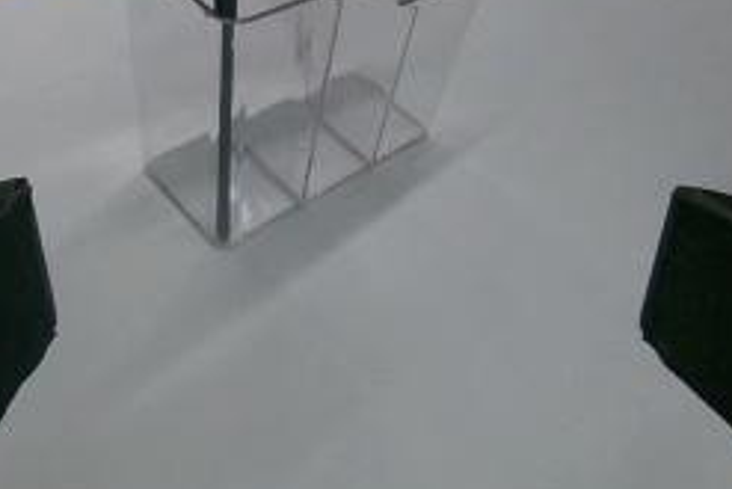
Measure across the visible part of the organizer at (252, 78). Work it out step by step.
Actual span ≈ 13.0 cm
Endpoints: (134, 78), (446, 78)
Span in pixels = 446 - 134 = 312 px
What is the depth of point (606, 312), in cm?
26.1
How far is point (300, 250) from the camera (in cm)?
26.0
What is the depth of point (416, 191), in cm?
28.9
